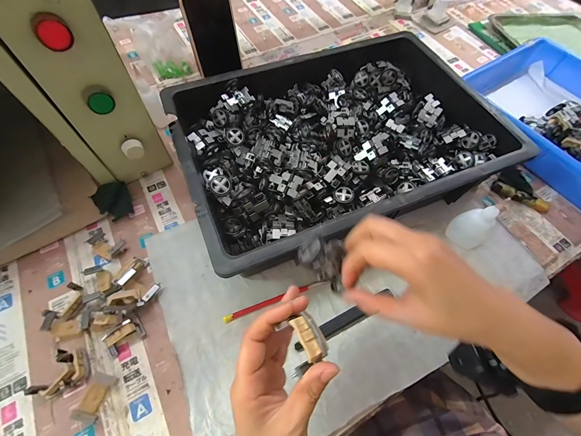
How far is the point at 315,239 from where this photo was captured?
22.0 centimetres

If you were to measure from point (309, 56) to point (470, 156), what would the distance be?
0.969 feet

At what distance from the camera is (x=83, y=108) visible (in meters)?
0.32

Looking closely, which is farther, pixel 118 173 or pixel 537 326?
pixel 118 173

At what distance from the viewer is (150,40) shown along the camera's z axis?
53.3 cm

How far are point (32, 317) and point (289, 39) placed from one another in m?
0.68

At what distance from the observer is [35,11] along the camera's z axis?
0.806ft

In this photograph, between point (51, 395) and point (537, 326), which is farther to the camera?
point (51, 395)

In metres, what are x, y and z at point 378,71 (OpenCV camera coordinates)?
(0.146, -0.244, 0.462)

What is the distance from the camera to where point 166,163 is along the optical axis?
44.7 cm

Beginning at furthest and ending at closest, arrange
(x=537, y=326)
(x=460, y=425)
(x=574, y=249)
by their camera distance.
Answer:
1. (x=574, y=249)
2. (x=460, y=425)
3. (x=537, y=326)

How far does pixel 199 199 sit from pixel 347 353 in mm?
253

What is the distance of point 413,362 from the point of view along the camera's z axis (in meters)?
0.33

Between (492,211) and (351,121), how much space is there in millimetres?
219

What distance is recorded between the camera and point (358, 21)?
2.169ft

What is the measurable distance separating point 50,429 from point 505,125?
0.66 metres

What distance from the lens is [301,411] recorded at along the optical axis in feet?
0.61

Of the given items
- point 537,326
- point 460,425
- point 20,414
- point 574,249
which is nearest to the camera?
point 537,326

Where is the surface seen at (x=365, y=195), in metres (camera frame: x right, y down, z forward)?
(0.109, -0.033, 0.401)

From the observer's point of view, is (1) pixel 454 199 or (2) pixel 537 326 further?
(1) pixel 454 199

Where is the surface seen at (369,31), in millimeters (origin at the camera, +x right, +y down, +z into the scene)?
(183, -434, 647)

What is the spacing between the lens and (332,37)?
2.078ft

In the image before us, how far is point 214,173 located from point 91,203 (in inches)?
7.22
